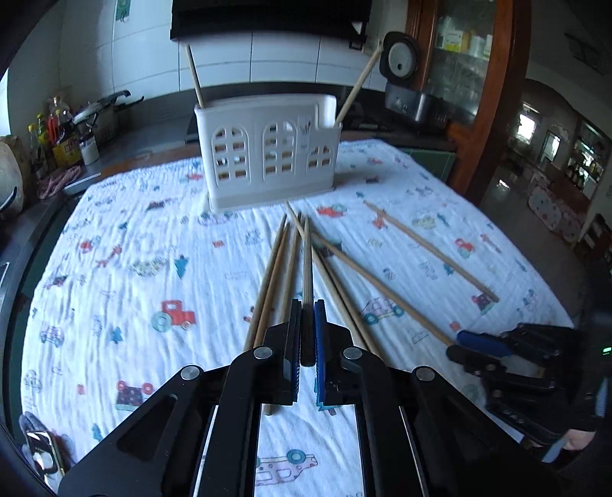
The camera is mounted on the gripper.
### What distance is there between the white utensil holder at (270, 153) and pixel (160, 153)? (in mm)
approx. 401 millimetres

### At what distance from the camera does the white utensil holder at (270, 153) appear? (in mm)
approx. 281 millimetres

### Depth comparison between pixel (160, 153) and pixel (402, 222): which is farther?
pixel (160, 153)

